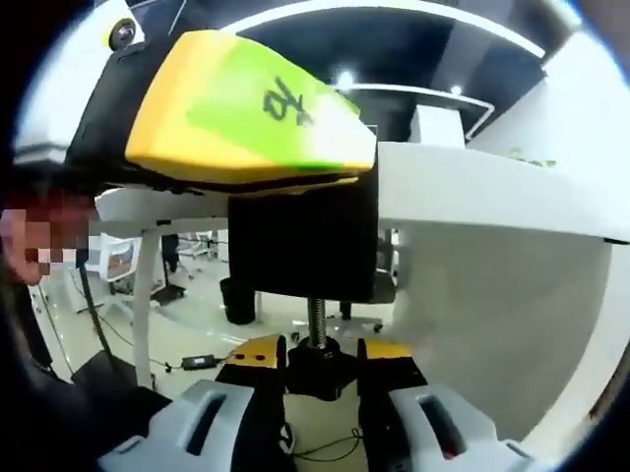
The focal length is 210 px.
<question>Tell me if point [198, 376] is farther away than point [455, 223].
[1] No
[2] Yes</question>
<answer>[2]</answer>
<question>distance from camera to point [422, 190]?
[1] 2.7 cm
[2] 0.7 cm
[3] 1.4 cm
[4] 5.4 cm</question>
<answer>[4]</answer>
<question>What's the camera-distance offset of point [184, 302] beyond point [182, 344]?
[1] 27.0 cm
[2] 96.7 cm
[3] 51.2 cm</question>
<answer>[3]</answer>
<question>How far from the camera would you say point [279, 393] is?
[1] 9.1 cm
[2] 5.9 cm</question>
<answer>[2]</answer>
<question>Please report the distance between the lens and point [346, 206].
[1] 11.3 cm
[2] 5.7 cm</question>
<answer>[2]</answer>
